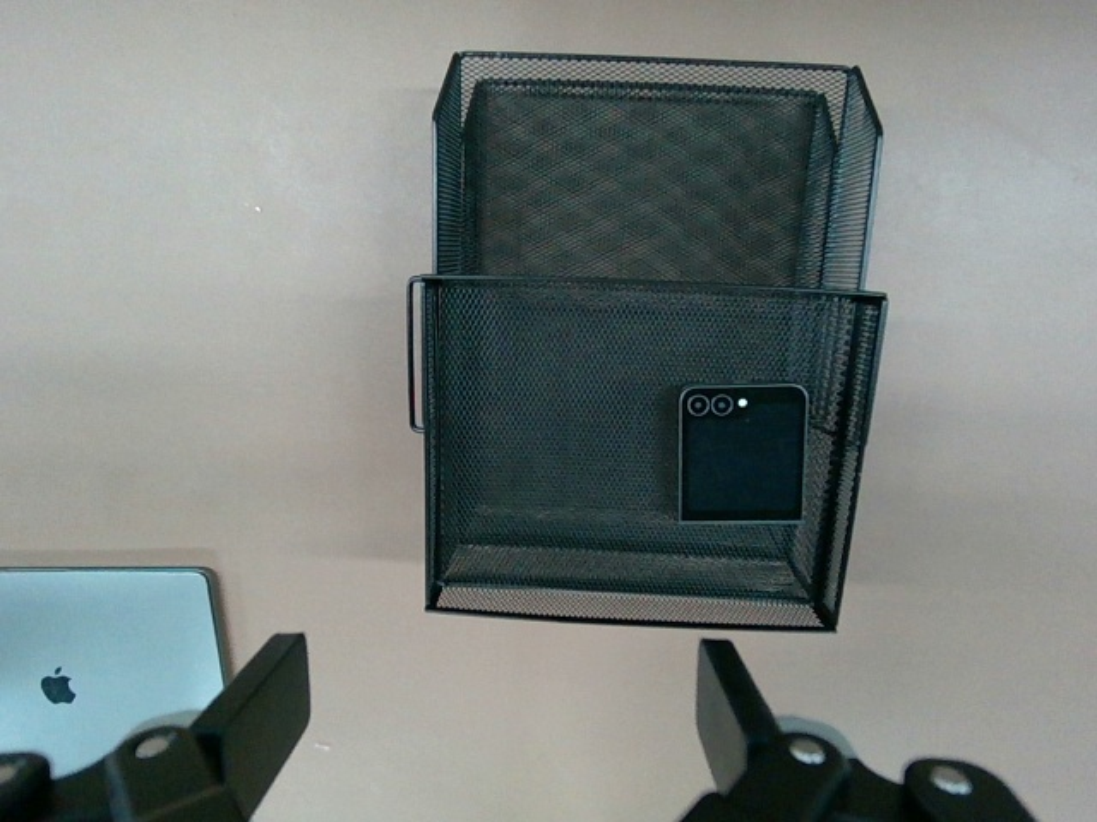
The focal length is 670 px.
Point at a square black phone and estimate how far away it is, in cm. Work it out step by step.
Position in the image: (741, 432)
Endpoints: (743, 386), (743, 521)
Apparent size = 521 - 386 = 135 px
True size ~ 7.9 cm
Distance = focal length * true size / apparent size = 670 * 7.9 / 135 = 39.2 cm
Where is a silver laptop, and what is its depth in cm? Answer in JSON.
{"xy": [112, 655], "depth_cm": 58.2}
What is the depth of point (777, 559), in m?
0.472
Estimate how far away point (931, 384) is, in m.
0.513
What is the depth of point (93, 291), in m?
0.518
